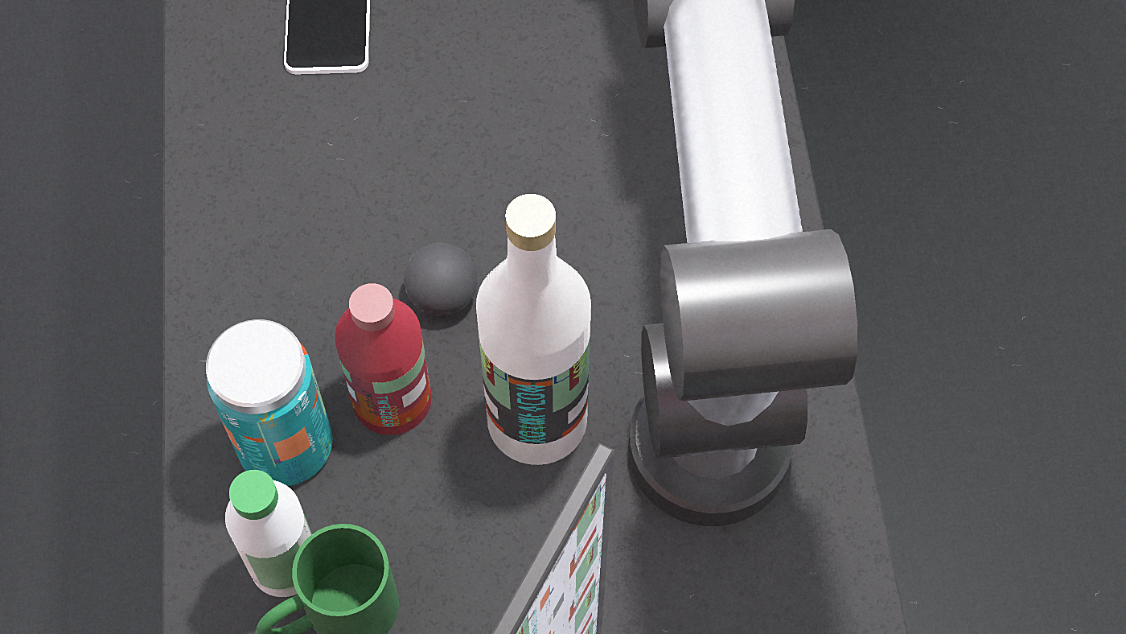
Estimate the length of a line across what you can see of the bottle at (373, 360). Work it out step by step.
Real size ≈ 5.8 cm
Opposite edges: (341, 367), (423, 350)
Size in the image = √((423 - 341)² + (367 - 350)²) = 84 px
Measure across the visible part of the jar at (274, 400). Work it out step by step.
Real size ≈ 6.9 cm
Opposite edges: (221, 419), (318, 386)
Size in the image = √((318 - 221)² + (419 - 386)²) = 102 px
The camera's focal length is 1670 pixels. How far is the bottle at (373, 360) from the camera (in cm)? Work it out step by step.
Depth = focal length × real size / size in the image = 1670 × 5.8 / 84 = 115.3 cm
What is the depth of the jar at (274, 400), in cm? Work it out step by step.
Depth = focal length × real size / size in the image = 1670 × 6.9 / 102 = 113.0 cm
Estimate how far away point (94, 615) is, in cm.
186.8
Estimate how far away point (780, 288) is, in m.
0.936
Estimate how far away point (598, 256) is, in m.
1.330
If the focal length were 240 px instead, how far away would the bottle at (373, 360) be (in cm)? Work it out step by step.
Depth = focal length × real size / size in the image = 240 × 5.8 / 84 = 16.6 cm
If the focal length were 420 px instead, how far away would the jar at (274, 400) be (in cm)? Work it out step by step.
Depth = focal length × real size / size in the image = 420 × 6.9 / 102 = 28.4 cm
